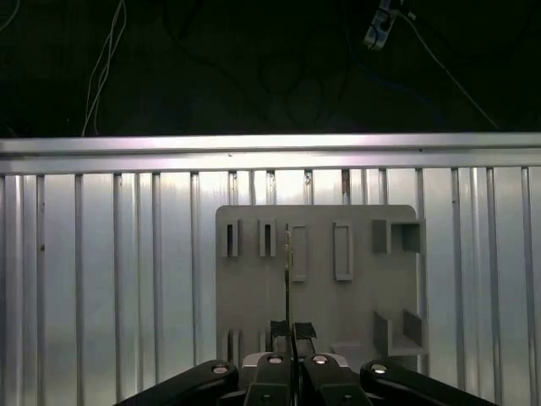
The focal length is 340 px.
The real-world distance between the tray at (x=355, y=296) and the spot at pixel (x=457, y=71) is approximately 1211 mm.
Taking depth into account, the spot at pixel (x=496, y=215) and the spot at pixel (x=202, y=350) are 346 mm apart.
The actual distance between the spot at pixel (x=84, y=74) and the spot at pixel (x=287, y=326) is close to 1323 mm.
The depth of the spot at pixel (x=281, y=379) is 98 mm.
